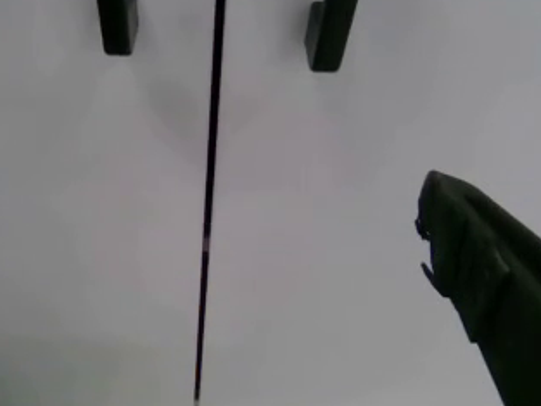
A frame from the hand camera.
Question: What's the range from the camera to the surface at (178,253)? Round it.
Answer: Approximately 36 cm.

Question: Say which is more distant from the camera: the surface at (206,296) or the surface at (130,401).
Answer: The surface at (130,401).

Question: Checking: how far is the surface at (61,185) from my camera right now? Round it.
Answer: Approximately 31 cm.

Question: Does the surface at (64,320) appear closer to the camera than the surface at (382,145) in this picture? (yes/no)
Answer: No.

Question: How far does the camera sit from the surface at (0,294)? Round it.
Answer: Approximately 39 cm.

